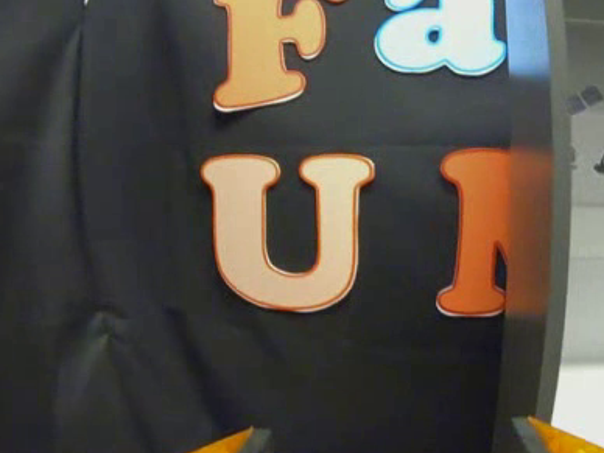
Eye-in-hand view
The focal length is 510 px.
**Based on this photo, what's the distance between the spot at (16,189) and the spot at (421,30)?
1. 48.7 cm
2. 82.6 cm**
2. 82.6 cm

**Between the spot at (603,352) and the spot at (421,30), how much farther out is the latter?
1. 22.6 cm
2. 40.7 cm**
1. 22.6 cm

**How far off is the spot at (83,22) from whoever took this picture?
1. 203.2 cm
2. 406.9 cm
3. 101.5 cm**
3. 101.5 cm

**which one is more distant the spot at (16,189) or the spot at (184,363)
1. the spot at (184,363)
2. the spot at (16,189)**
1. the spot at (184,363)

**Estimate the camera's range to the spot at (119,167).
1. 101.7 cm
2. 222.6 cm**
1. 101.7 cm

